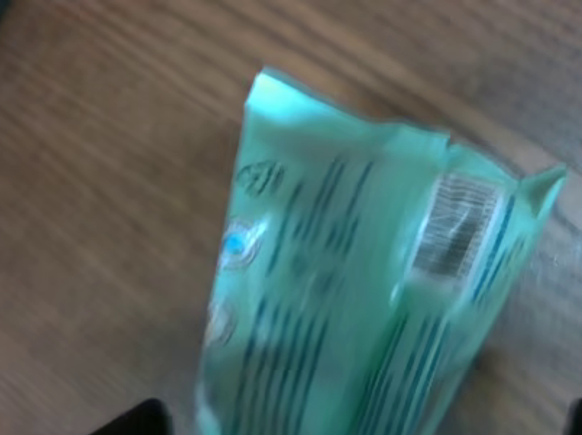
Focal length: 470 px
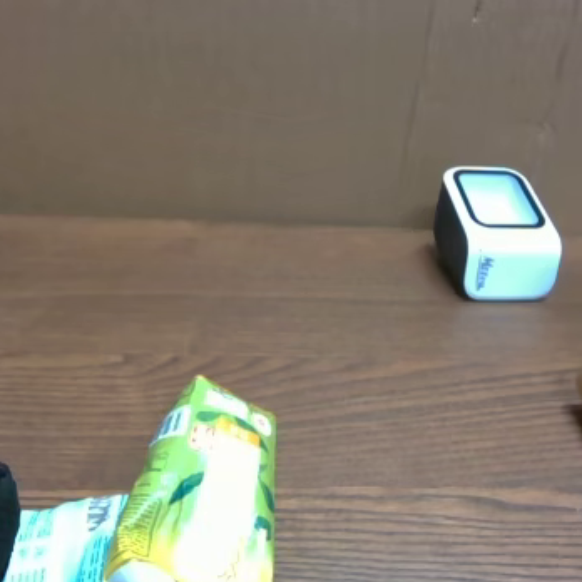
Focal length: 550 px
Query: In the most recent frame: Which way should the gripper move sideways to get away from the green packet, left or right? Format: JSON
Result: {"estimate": "right"}
